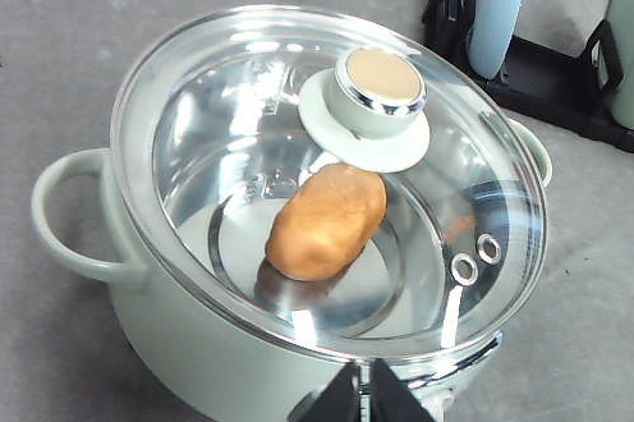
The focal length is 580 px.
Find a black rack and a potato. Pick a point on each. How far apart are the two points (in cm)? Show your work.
Black rack: pixel (542, 83), depth ≈ 67.2 cm
Potato: pixel (326, 224), depth ≈ 33.6 cm
Gap across the image ≈ 28.0 cm
Depth gap = 67.2 − 33.6 = 33.6 cm
Total distance = √(gap across the image² + depth gap²) = √(28.0² + 33.6²) = 43.7 cm
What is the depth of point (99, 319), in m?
0.37
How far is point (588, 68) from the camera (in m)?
0.68
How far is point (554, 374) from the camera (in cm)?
45.7
